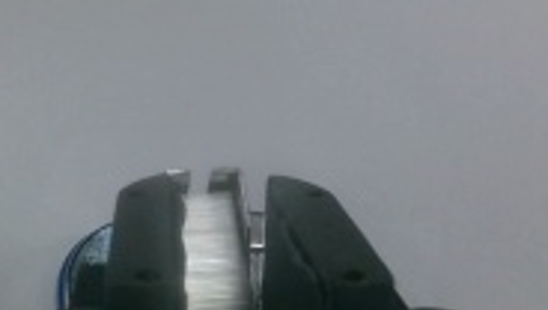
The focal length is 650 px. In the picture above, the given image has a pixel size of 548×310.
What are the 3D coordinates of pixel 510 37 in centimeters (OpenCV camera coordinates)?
(6.8, -3.4, 20.8)

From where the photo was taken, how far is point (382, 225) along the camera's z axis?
163 mm

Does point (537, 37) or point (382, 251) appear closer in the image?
point (382, 251)

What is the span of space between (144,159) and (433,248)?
0.073m

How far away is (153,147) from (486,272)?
0.281ft

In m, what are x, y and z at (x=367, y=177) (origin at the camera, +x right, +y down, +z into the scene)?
(0.023, 0.006, 0.171)

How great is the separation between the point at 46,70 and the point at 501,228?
0.408 ft

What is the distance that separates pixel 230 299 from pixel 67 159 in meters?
0.082

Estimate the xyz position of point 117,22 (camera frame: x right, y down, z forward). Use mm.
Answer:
(-46, -39, 186)

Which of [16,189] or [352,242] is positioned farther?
[16,189]

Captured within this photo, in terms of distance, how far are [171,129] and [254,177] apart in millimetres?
25

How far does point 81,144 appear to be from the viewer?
0.527 feet

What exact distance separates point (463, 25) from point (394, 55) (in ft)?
0.086

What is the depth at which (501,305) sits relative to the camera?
0.515ft

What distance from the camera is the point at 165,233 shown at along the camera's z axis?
84mm

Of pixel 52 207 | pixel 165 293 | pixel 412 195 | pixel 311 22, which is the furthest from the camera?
pixel 311 22

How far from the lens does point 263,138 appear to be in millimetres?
172

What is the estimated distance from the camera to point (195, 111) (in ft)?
0.567

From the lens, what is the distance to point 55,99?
167mm

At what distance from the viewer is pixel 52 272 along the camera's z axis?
0.461ft

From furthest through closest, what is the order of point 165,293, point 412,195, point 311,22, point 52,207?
point 311,22, point 412,195, point 52,207, point 165,293

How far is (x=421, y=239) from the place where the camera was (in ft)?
0.535

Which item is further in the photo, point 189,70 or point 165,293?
point 189,70
